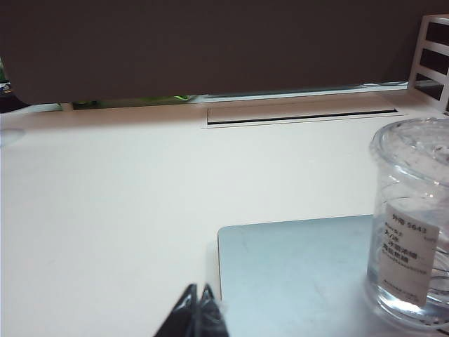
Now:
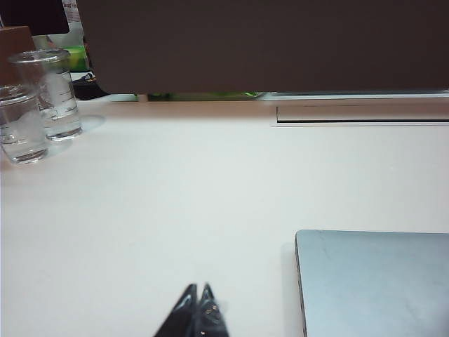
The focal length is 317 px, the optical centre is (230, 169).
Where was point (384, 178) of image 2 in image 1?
[303, 171]
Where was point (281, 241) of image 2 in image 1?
[207, 240]
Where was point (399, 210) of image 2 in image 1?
[314, 199]
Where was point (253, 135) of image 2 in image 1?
[183, 138]
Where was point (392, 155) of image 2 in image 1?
[310, 149]
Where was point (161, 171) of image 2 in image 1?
[86, 182]
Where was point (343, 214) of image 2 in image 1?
[265, 208]
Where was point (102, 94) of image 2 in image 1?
[23, 105]
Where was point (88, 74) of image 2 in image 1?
[6, 85]
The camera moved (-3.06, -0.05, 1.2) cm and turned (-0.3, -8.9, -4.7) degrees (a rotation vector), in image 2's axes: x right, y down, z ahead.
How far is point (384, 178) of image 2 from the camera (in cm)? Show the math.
Same point in image 1: (303, 171)
Lens distortion: small
Corrected for the turn = (303, 171) rotated by (0.3, 8.9, 4.7) degrees = (357, 178)
Shift in x = 357 − 384 = -27 px
Pixels from centre = 357 − 230 = 127 px
Depth = (focal length × move right − pixels from centre × move ahead) / shift = (317 × (-3.06) − 127 × 1.2) / (-27) = (-970.02 − 152.4) / (-27) = -1122.42 / (-27) = 41.6 cm
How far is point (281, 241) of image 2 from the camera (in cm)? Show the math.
Same point in image 1: (207, 240)
Lens distortion: small
Corrected for the turn = (207, 240) rotated by (0.3, 8.9, 4.7) degrees = (251, 238)
Shift in x = 251 − 281 = -30 px
Pixels from centre = 251 − 230 = 21 px
Depth = (focal length × move right − pixels from centre × move ahead) / shift = (317 × (-3.06) − 21 × 1.2) / (-30) = (-970.02 − 25.2) / (-30) = -995.22 / (-30) = 33.2 cm
